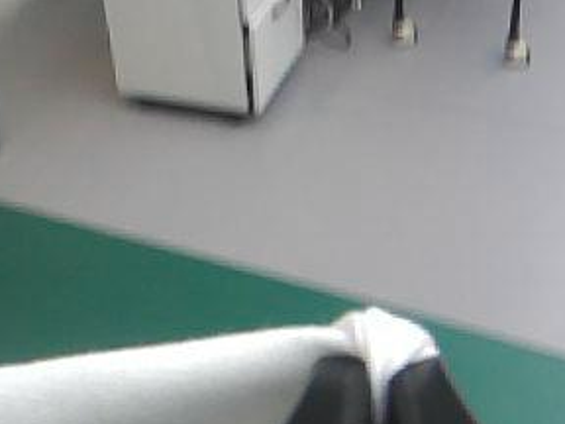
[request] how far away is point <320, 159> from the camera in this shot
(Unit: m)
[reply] 2.53
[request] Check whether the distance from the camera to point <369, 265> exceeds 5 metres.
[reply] no
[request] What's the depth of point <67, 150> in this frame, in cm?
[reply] 261
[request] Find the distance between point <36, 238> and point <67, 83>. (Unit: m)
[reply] 2.02
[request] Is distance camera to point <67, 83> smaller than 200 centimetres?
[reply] no
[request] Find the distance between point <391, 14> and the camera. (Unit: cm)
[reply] 321
